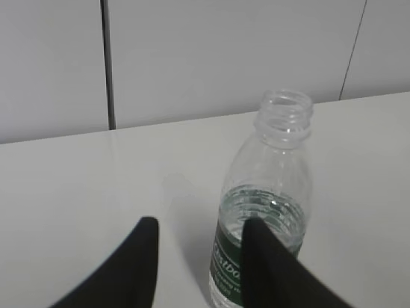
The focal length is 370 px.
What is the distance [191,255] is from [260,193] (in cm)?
12.4

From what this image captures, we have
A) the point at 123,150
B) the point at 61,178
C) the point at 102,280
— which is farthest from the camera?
the point at 123,150

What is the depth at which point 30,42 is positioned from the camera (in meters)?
0.392

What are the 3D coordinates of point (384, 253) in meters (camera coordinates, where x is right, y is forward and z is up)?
(0.163, 0.344, -0.089)

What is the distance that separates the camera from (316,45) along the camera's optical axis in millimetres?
551

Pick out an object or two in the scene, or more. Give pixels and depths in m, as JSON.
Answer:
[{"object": "bottle", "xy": [268, 194], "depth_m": 0.228}]

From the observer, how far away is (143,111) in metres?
0.497

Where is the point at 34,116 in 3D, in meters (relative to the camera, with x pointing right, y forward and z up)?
(-0.209, 0.445, 0.046)

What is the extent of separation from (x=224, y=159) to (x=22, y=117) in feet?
0.823

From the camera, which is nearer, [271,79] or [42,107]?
[42,107]

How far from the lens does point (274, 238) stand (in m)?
0.105

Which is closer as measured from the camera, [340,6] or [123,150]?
[123,150]

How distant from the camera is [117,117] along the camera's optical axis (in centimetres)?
48.6

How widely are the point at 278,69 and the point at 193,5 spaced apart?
0.577 feet

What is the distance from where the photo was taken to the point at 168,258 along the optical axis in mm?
320

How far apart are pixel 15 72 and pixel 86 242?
0.706ft

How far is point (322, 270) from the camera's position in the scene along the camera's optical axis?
32.1 centimetres

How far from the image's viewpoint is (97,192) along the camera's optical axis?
1.262 ft
